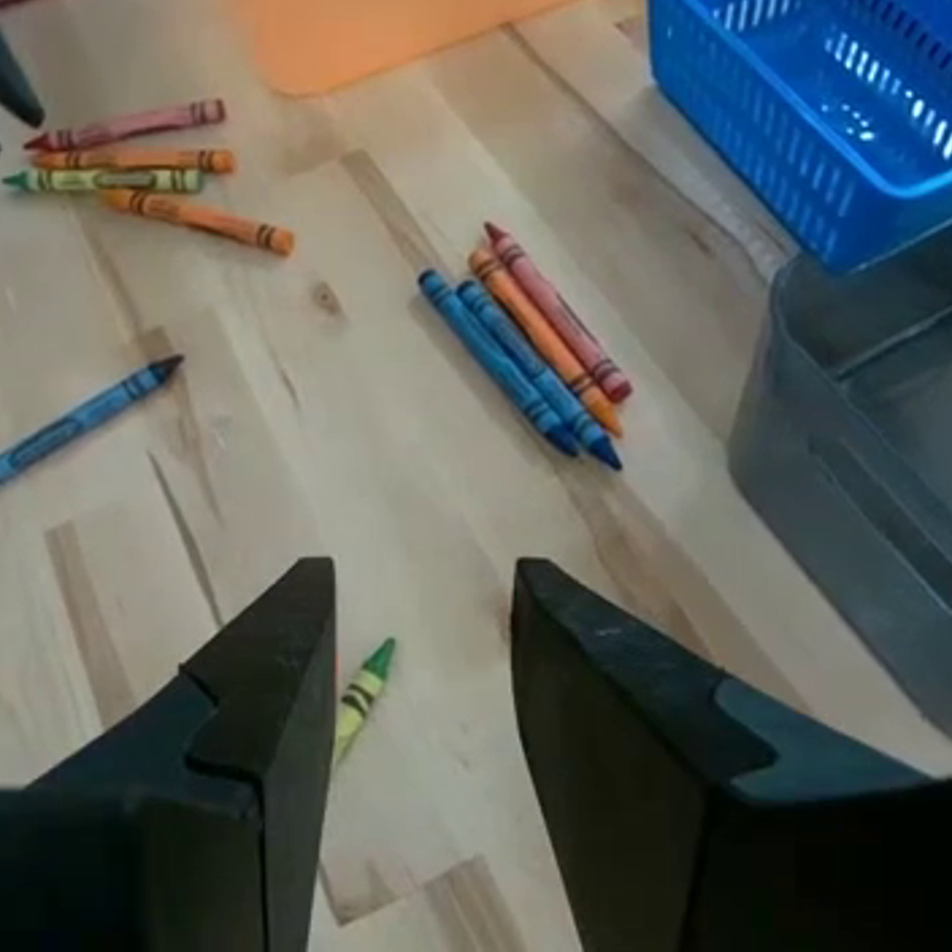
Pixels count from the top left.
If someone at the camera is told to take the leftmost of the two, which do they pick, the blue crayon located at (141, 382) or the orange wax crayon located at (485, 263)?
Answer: the blue crayon
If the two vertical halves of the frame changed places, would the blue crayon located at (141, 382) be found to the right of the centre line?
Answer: yes
